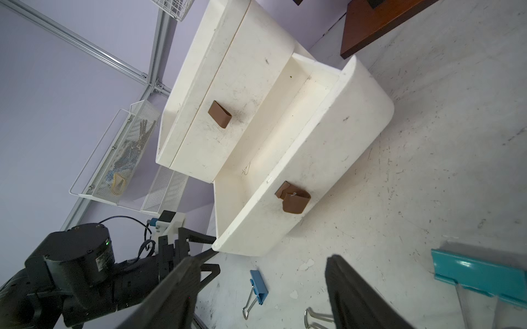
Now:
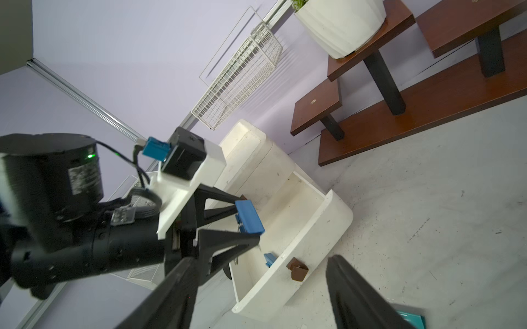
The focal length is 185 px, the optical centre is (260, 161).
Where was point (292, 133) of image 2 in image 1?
[296, 1]
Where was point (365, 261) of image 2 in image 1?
[407, 183]
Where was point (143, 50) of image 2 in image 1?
out of view
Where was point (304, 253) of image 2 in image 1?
[303, 174]
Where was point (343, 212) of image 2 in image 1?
[375, 101]
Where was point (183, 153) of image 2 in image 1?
moved
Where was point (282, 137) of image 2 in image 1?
[289, 28]
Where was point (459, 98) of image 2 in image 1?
out of view
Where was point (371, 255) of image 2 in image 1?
[419, 172]
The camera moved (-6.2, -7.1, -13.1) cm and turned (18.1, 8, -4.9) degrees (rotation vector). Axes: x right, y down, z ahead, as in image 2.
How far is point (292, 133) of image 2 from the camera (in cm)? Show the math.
Same point in image 1: (296, 1)
Lens distortion: small, but non-square pixels can throw off triangulation
Depth by eye: about 52.1 cm
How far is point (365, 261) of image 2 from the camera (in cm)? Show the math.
Same point in image 1: (407, 183)
Lens distortion: small, but non-square pixels can throw off triangulation
Depth by eye: about 35.8 cm
